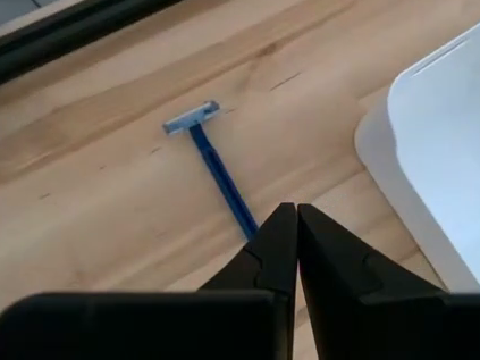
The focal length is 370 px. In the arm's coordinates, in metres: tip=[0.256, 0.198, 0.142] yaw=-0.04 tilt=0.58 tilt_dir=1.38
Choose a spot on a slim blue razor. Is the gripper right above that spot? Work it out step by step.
Slim blue razor: pixel (210, 167)
Going straight down, the gripper lands at: (259, 235)
Error right in the image ≈ -0.035 m
Error up in the image ≈ 0.047 m
Image right, in the arm's axes = (cos(yaw), sin(yaw)) = (cos(-0.04), sin(-0.04)) = (0.999, -0.040)
Image up, in the arm's axes = (-sin(yaw), cos(yaw)) = (0.040, 0.999)
Move = error right × image right + error up × image up = -0.035 × (0.999, -0.040) + 0.047 × (0.040, 0.999) = (-0.033, 0.048) m
New position = tip + move = (0.256, 0.198) + (-0.033, 0.048) = (0.223, 0.246) m
Distance to move = √((-0.033)² + 0.048²) = 0.058 m
Lined up (within 0.02 m)? 0.058 ≥ 0.02, so no
